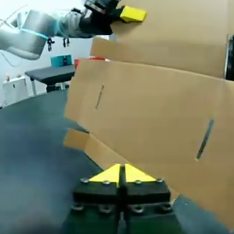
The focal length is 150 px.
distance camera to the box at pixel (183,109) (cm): 15.7
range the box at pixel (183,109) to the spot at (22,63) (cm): 320.9
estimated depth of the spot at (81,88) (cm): 29.5
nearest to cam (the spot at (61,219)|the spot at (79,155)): spot at (61,219)
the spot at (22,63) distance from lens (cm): 248.2
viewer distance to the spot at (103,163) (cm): 24.6
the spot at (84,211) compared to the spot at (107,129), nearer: spot at (84,211)
